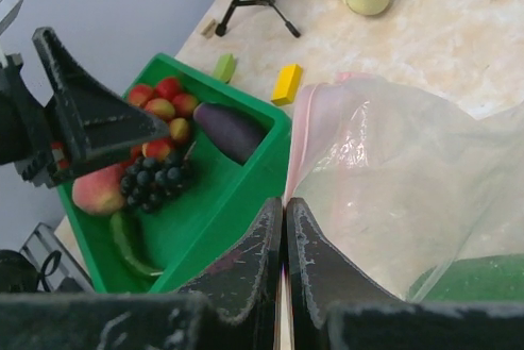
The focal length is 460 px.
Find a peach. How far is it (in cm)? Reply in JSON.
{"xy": [98, 188], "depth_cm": 56.8}
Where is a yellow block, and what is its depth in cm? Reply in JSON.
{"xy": [285, 83], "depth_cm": 53.4}
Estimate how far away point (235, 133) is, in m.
0.478
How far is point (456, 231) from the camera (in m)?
0.303
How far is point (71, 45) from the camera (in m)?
0.755
